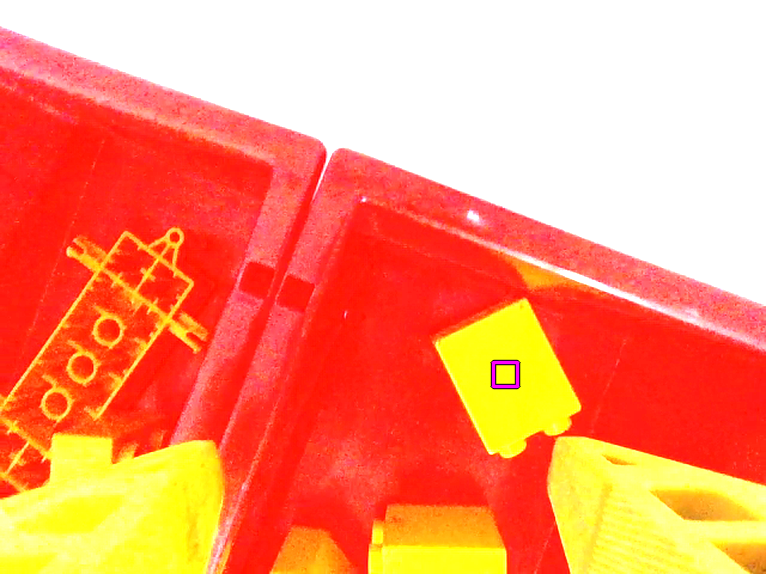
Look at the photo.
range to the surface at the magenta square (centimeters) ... 14.4
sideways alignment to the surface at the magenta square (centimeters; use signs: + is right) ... 3.8
